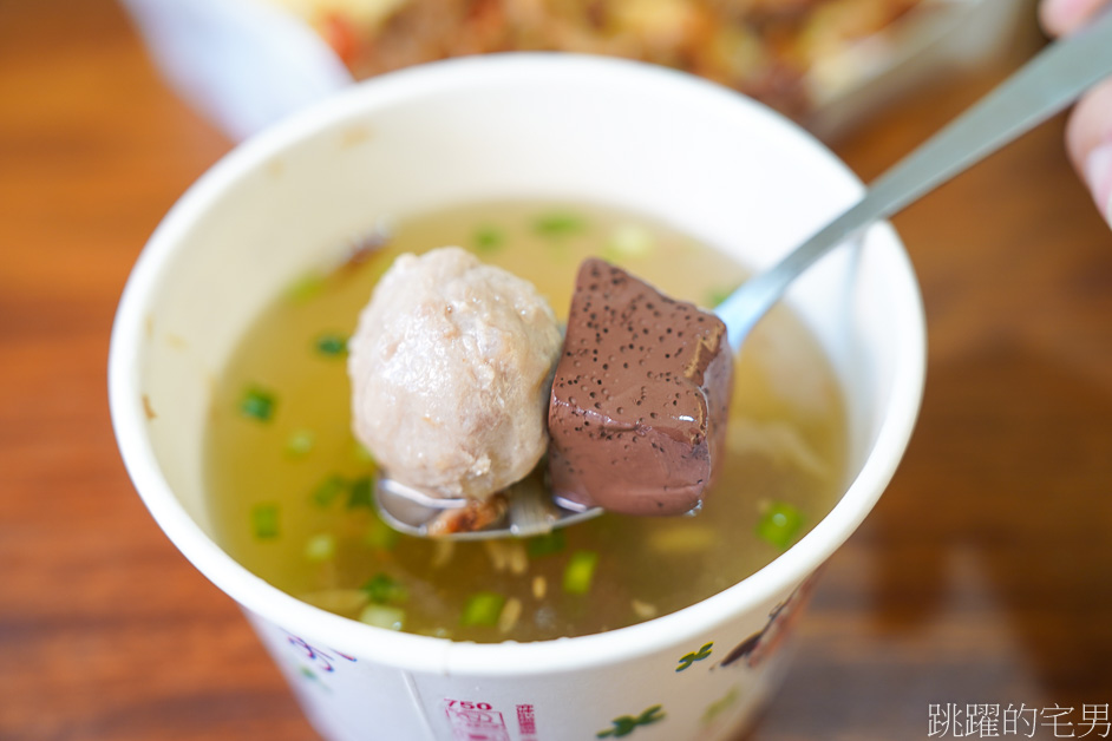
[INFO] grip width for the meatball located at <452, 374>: 3.4 cm.
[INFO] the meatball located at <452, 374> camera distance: 20.7 cm.
